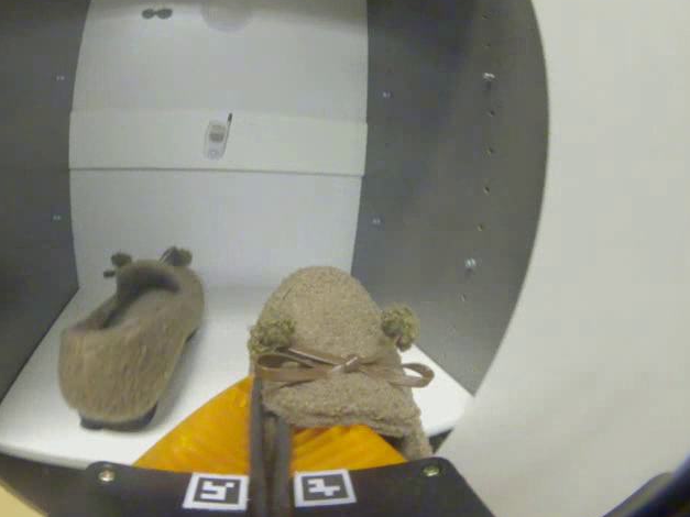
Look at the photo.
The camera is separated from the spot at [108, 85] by 28.9 cm.
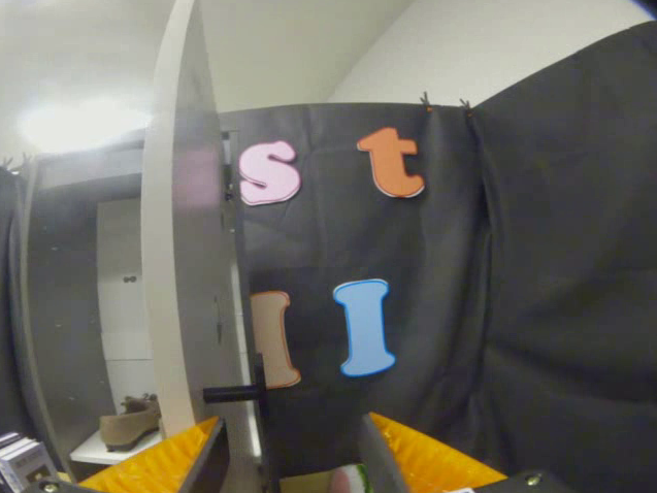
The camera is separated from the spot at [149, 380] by 67.1 cm.
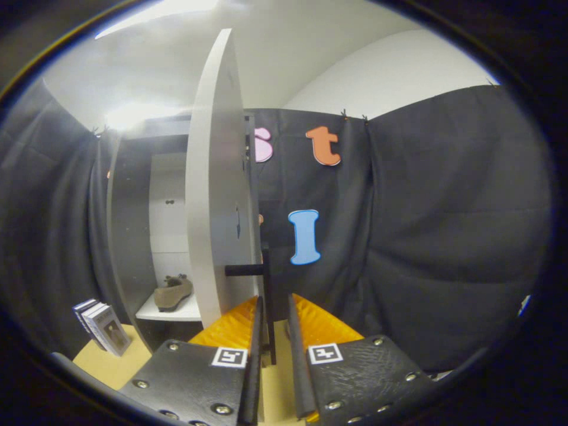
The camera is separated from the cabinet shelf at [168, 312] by 39.7 cm.
